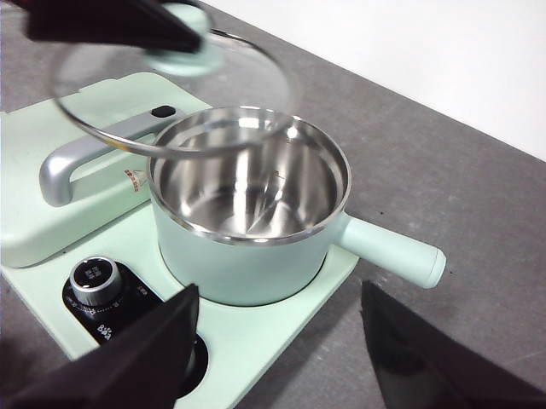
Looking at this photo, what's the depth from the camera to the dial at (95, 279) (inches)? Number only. 11.2
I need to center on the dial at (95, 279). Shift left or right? left
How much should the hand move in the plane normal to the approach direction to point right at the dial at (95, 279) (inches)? left: 5.4; down: 3.3
